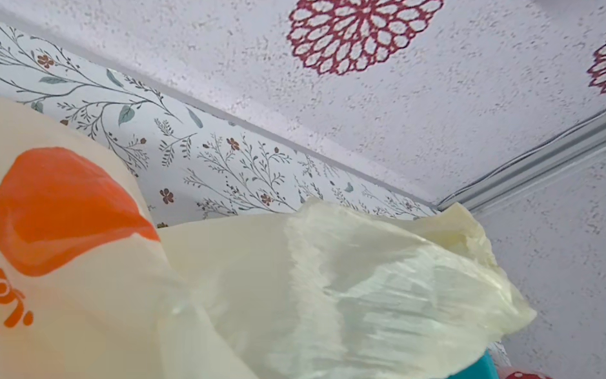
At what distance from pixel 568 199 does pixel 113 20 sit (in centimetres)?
76.0

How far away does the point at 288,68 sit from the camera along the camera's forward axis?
598 mm

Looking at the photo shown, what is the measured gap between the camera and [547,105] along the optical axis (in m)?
0.786

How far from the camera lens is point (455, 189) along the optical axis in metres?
0.925

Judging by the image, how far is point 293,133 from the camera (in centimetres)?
69.2

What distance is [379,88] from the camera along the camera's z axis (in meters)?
0.671

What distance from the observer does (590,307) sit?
805 millimetres

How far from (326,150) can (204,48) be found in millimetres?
278

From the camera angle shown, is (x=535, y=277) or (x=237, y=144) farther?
(x=535, y=277)

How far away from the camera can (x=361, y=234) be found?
0.534 ft

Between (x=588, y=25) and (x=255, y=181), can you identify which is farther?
(x=588, y=25)

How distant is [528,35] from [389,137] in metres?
0.190

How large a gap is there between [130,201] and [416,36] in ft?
1.801

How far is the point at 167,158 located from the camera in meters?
0.449

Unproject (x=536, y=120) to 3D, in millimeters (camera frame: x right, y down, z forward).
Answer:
(323, -88, 807)

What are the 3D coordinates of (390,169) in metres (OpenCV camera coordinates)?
(0.132, -0.027, 0.822)

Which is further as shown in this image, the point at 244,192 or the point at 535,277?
the point at 535,277

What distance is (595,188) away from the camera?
33.59 inches

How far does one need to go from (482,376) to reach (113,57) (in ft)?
1.597

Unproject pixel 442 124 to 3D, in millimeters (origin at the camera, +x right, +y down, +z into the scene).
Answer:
(190, -86, 763)

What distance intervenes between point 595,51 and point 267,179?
44.3 cm

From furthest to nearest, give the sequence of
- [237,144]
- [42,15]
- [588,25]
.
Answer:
1. [588,25]
2. [237,144]
3. [42,15]

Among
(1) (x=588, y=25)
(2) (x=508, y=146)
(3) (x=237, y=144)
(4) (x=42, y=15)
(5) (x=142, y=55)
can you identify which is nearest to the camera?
(4) (x=42, y=15)
